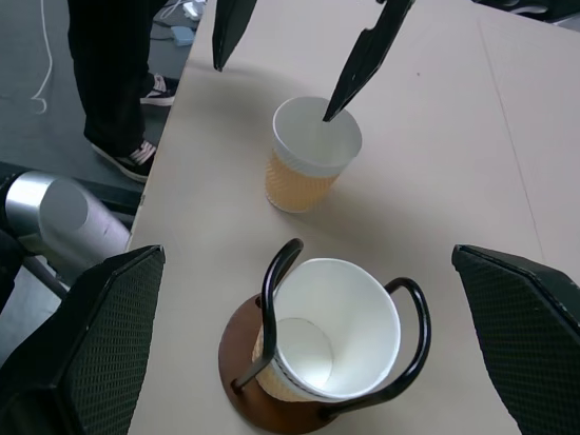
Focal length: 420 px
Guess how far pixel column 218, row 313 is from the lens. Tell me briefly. Close to 31.9 centimetres.
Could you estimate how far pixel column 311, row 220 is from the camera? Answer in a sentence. Its depth is about 38.5 centimetres.
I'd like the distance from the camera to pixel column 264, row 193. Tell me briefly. Approximately 38.7 centimetres.
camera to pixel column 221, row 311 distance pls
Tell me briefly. Around 32.1 centimetres.
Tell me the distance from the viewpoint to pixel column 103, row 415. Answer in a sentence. That's 6.6 centimetres.
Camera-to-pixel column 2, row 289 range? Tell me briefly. Looks like 39.4 centimetres.
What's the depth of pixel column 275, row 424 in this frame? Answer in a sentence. Its depth is about 28.6 centimetres.
